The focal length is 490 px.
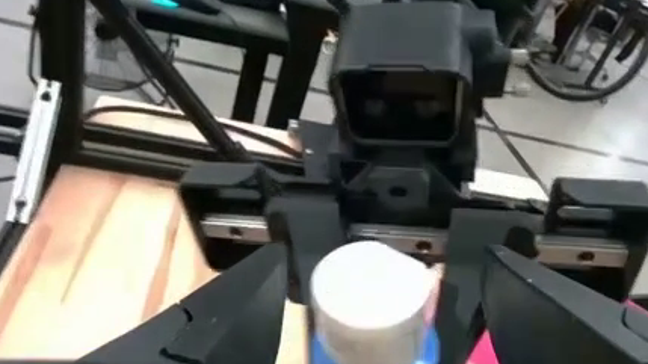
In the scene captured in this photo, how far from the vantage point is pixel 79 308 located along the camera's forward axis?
44.5 centimetres

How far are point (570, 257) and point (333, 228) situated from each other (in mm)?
92

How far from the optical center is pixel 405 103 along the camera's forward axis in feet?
0.59

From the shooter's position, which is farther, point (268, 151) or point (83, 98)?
point (268, 151)

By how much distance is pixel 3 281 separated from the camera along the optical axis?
448 millimetres

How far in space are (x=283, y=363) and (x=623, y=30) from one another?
5.47 m

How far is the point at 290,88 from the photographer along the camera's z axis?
1.11 metres

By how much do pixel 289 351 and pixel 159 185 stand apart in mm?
278

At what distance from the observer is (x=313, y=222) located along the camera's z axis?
18.1 cm

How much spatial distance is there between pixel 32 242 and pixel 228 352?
1.661ft

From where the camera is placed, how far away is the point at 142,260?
0.51 m

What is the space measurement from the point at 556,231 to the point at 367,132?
8.3 centimetres

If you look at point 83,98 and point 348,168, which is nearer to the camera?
point 348,168

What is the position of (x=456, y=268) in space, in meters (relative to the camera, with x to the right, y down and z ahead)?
(0.046, 0.030, 0.168)

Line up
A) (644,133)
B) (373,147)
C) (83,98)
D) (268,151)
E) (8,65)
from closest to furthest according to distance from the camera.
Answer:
1. (373,147)
2. (83,98)
3. (268,151)
4. (8,65)
5. (644,133)

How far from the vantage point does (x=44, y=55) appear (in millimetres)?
525

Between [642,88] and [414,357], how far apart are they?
6.21m

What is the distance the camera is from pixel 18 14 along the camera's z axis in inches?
117.60

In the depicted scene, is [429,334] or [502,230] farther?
[502,230]

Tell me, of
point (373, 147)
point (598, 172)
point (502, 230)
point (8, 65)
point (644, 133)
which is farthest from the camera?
point (644, 133)

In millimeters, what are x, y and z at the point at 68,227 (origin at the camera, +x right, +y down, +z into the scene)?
(-267, 47, 521)

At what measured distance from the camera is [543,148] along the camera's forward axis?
3349 millimetres

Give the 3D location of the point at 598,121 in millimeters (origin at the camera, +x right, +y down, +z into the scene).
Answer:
(2366, -520, 4128)
